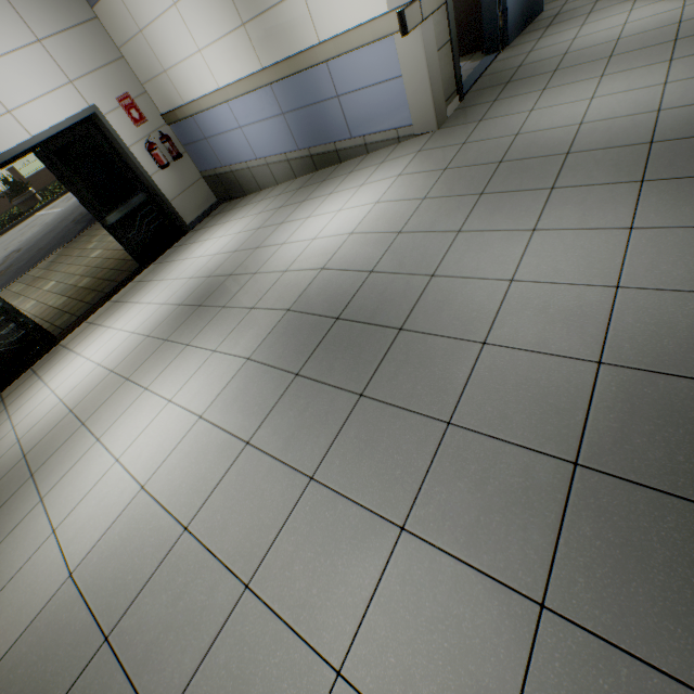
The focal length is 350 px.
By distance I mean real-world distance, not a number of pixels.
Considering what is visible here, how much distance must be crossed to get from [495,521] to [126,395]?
305 cm

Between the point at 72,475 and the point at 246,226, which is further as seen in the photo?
the point at 246,226

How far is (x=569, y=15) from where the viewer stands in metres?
5.02

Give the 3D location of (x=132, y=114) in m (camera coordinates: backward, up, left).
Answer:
(-5.87, 3.93, 3.62)

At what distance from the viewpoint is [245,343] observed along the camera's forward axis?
105 inches

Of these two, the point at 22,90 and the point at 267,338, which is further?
the point at 22,90

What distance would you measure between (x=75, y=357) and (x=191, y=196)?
388cm

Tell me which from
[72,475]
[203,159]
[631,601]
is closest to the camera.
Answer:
[631,601]

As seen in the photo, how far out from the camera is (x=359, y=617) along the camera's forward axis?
1.25m

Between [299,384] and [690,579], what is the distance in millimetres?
1770

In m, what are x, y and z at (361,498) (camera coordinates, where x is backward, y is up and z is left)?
(-1.53, -0.67, -0.06)

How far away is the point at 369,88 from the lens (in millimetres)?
4070

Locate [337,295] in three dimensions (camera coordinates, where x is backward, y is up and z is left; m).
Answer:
(-2.60, 0.39, 0.07)

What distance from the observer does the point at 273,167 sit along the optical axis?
228 inches

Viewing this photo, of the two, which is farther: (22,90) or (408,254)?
(22,90)

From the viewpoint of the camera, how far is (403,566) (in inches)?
51.3

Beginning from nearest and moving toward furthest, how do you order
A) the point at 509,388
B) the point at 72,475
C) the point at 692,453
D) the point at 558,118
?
the point at 692,453
the point at 509,388
the point at 72,475
the point at 558,118

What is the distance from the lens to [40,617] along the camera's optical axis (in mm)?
1733

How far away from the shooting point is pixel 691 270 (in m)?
1.67

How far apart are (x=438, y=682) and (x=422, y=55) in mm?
4729

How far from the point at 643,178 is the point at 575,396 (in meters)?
1.74

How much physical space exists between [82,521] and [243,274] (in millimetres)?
2510

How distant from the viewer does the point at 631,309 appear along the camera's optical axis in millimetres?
1647
